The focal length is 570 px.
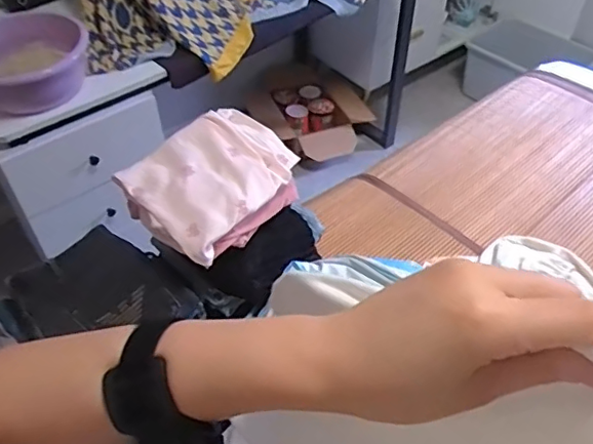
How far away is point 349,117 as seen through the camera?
2337 mm

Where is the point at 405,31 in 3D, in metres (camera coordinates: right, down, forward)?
(0.379, -0.663, 2.001)

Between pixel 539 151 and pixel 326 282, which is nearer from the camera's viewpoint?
pixel 326 282

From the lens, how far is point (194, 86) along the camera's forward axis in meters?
1.530

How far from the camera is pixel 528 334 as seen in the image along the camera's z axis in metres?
0.228

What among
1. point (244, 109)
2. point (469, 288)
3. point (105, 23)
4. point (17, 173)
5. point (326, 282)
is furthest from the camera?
point (244, 109)

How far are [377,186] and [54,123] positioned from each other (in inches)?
30.74

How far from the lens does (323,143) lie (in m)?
2.252

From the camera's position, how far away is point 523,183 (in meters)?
1.452

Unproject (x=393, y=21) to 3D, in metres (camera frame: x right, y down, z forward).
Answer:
(0.338, -0.703, 2.012)

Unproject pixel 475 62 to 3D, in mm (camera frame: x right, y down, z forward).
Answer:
(774, -694, 2508)

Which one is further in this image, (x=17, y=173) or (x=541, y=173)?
(x=541, y=173)

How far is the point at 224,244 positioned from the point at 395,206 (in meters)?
0.582

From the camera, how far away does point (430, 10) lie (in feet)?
7.378

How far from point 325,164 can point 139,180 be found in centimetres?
134.2

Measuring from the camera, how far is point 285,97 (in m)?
2.399

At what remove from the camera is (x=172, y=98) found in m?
1.490

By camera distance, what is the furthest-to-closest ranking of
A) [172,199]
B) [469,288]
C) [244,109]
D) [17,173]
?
[244,109] → [17,173] → [172,199] → [469,288]

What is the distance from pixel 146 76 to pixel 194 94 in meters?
0.189

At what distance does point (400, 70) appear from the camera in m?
2.097

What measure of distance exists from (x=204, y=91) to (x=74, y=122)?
0.392m

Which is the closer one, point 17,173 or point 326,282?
point 326,282
